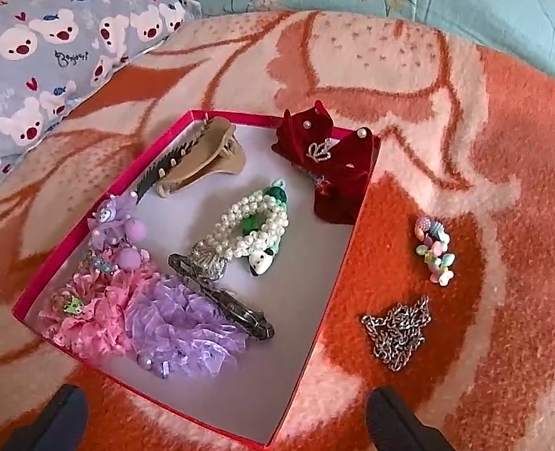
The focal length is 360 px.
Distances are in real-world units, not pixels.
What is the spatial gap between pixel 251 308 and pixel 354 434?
0.343 feet

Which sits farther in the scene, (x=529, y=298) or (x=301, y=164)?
(x=301, y=164)

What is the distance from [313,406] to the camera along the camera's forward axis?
19.6 centimetres

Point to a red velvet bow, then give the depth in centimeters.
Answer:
[326, 160], 30.2 centimeters

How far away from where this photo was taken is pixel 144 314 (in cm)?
19.9

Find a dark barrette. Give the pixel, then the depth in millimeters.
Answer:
(223, 301), 217 millimeters

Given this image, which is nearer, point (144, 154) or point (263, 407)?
point (263, 407)

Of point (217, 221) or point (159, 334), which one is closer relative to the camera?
point (159, 334)

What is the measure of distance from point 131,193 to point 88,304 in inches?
3.56

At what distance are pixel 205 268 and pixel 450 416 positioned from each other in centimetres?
18.7

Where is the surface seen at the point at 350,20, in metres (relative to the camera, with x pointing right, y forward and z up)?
(0.115, 0.467, 0.303)

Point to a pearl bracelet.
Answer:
[256, 227]

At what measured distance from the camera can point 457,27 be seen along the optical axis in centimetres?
43.0

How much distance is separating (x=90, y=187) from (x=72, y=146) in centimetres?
11.9

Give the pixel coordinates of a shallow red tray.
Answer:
[326, 289]

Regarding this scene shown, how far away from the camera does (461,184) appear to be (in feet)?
1.097

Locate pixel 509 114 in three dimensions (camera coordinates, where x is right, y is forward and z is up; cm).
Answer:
(29.9, 38.3, 15.4)

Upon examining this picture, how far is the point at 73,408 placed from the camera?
0.276 feet

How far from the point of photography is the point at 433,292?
25.9 centimetres

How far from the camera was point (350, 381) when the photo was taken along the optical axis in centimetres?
21.0

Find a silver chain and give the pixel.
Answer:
[397, 333]

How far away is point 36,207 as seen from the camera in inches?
13.26
